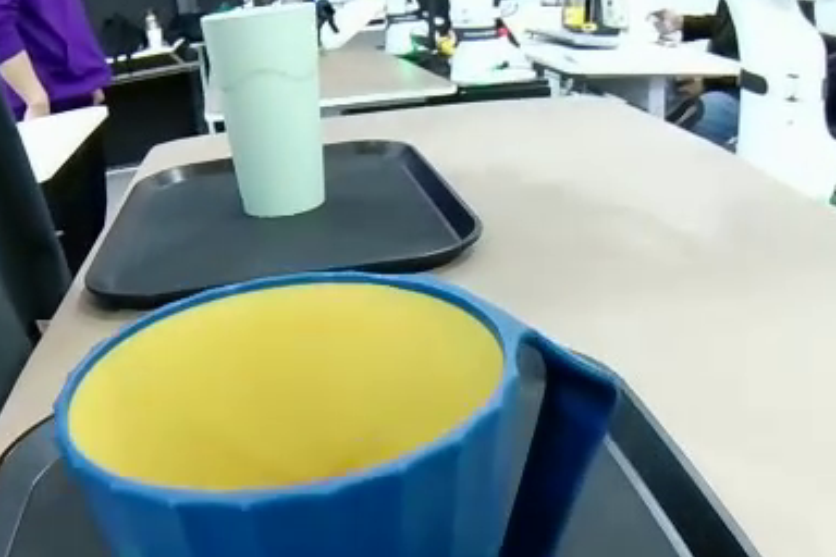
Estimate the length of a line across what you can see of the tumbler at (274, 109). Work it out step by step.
Actual size ≈ 7.4 cm
Endpoints: (222, 115), (320, 105)
Size in the image = sqrt((320 - 222)^2 + (115 - 105)^2) = 99 px
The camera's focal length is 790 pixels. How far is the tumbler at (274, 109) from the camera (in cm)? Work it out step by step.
Depth = focal length * actual size / size in the image = 790 * 7.4 / 99 = 59.1 cm
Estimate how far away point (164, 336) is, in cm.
15.0
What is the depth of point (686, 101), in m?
2.130
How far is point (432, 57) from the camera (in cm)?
218.4
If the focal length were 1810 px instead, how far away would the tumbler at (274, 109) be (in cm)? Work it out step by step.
Depth = focal length * actual size / size in the image = 1810 * 7.4 / 99 = 135.3 cm
